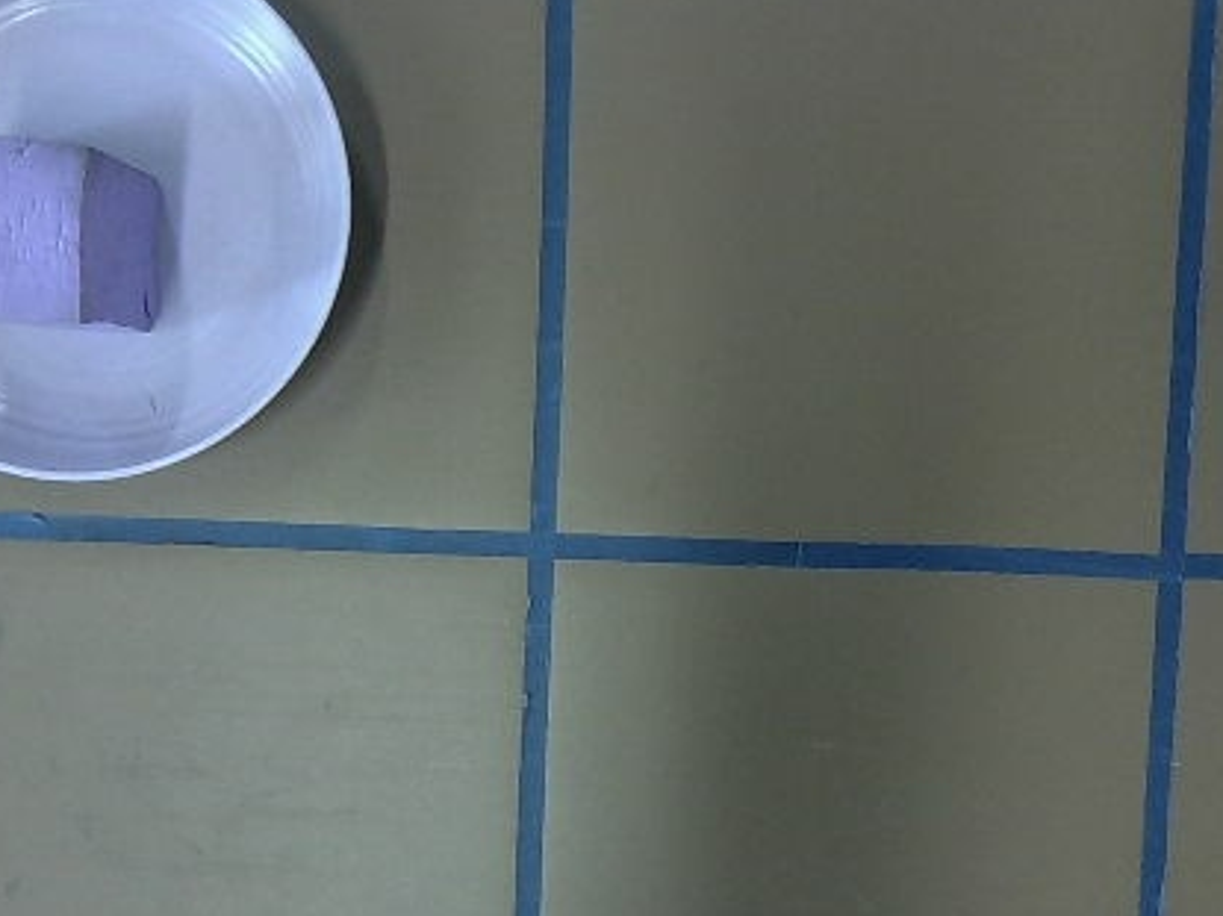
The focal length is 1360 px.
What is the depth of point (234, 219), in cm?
50.8
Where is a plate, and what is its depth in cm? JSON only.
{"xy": [101, 36], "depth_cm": 50.4}
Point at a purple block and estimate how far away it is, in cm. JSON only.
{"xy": [25, 234], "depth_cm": 44.8}
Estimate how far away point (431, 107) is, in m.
0.510
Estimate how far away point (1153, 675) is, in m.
0.522
